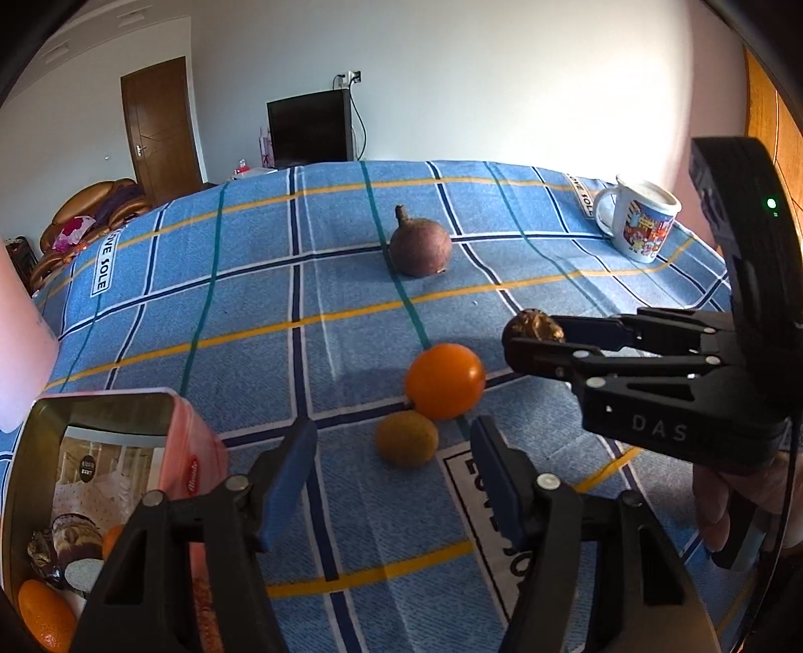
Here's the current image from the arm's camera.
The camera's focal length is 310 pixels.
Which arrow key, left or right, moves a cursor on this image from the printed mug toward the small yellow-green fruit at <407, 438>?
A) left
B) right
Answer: A
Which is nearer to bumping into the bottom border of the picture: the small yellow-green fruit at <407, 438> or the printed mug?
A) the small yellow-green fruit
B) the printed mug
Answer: A
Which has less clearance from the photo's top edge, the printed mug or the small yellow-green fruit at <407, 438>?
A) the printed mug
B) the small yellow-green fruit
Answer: A
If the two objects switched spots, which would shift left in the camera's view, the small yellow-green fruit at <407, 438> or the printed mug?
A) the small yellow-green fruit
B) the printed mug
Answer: B
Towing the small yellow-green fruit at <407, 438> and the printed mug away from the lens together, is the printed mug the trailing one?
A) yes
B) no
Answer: B
